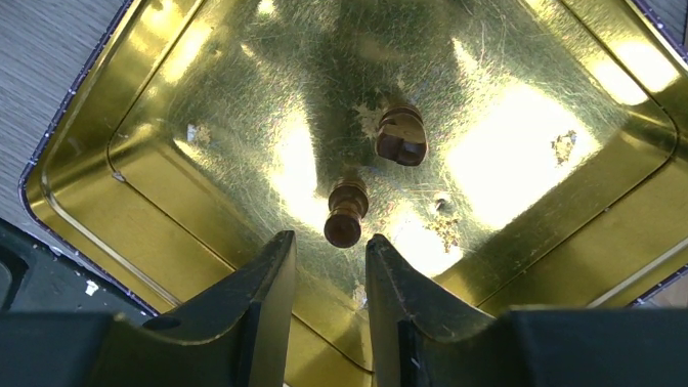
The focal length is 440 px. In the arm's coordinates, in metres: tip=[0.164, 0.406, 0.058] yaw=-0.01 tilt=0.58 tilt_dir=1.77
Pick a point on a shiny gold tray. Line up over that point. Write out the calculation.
Shiny gold tray: at (596, 170)
Where the gripper would land: (330, 232)
Gap right in the picture: about 0.098 m
Gap up in the picture: about 0.017 m
Picture right, in the arm's axes = (cos(yaw), sin(yaw)) = (cos(-0.01), sin(-0.01)) = (1.000, -0.010)
Picture up, in the arm's axes = (-sin(yaw), cos(yaw)) = (0.010, 1.000)
Move = gap right * picture right + gap up * picture up = 0.098 * (1.000, -0.010) + 0.017 * (0.010, 1.000) = (0.098, 0.016) m
Target = tip + move = (0.164, 0.406) + (0.098, 0.016) = (0.262, 0.422) m
Length of the move = sqrt(0.098^2 + 0.016^2) = 0.099 m
Lined up before moving (within 0.02 m)? 0.099 >= 0.02, so no
